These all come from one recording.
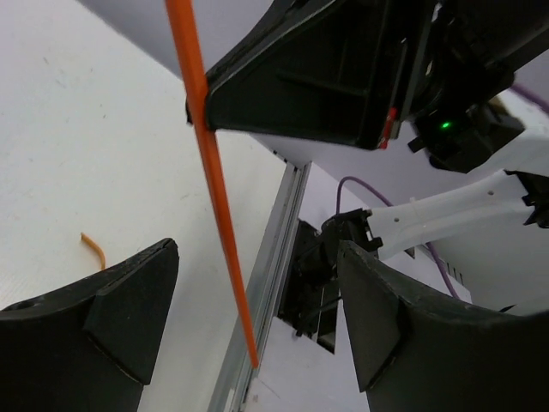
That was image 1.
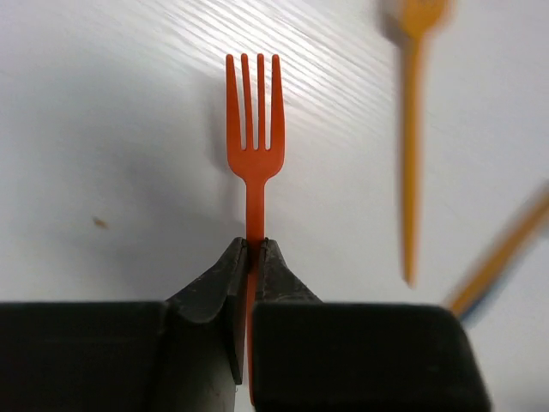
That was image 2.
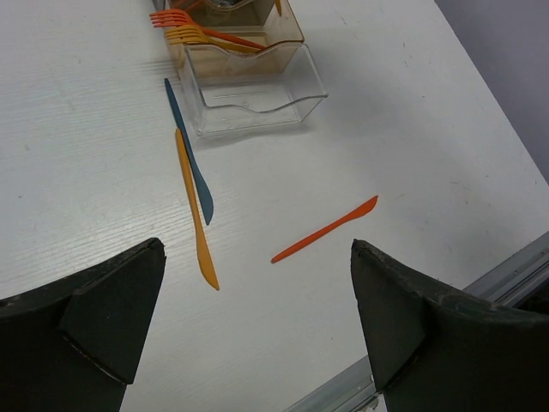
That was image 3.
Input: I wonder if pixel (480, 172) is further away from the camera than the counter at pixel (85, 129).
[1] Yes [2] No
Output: 1
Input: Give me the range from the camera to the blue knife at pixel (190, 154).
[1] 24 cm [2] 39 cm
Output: 2
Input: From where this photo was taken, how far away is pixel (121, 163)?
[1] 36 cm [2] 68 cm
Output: 1
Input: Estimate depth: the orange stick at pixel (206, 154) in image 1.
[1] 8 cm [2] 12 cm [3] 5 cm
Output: 2
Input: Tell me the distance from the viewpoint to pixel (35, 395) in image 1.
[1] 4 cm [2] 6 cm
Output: 2
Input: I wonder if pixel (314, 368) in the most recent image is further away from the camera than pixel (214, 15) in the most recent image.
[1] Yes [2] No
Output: 2
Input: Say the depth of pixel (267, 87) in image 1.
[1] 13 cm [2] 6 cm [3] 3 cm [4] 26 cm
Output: 1
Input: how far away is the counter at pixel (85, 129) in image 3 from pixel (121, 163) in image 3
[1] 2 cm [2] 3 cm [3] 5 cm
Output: 3
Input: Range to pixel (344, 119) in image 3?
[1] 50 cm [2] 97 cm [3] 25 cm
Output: 1
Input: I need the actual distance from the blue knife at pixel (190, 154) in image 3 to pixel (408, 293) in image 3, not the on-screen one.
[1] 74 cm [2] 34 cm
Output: 2
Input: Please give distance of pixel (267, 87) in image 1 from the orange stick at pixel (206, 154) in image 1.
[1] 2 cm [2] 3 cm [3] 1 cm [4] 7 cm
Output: 2
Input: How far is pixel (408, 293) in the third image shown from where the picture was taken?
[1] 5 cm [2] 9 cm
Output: 2
